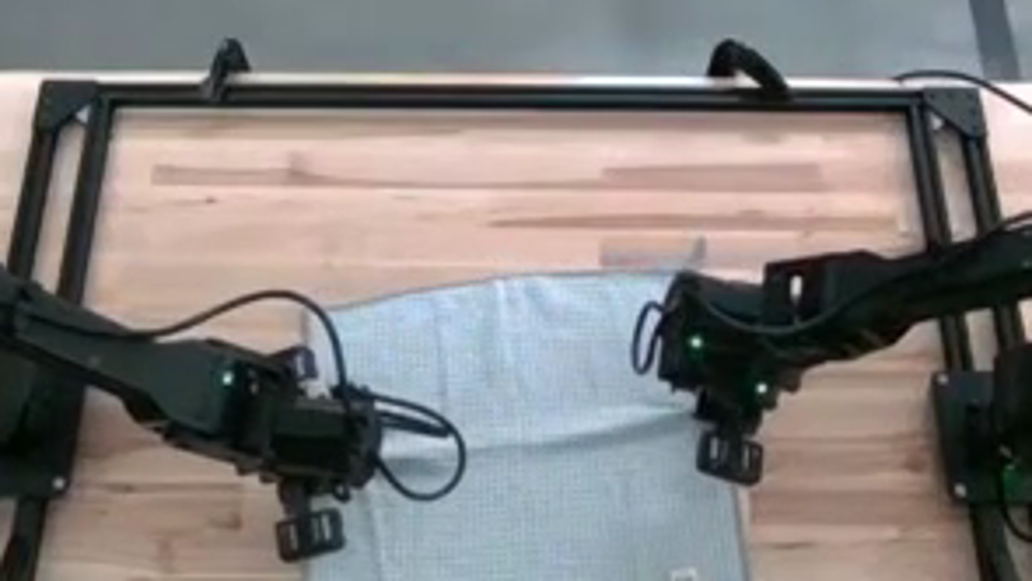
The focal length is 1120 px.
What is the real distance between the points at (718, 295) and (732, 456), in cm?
15.9
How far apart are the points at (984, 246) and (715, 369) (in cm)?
26.1
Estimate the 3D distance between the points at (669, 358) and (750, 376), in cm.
6.9
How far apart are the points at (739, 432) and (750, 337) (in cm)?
11.8
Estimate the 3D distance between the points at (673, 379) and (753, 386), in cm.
6.8
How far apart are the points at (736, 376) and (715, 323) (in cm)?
9.5
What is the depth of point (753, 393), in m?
0.95
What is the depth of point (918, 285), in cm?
77.6
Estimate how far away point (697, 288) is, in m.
0.86
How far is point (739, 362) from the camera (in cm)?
93.1
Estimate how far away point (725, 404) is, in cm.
97.6
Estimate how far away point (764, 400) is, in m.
0.96
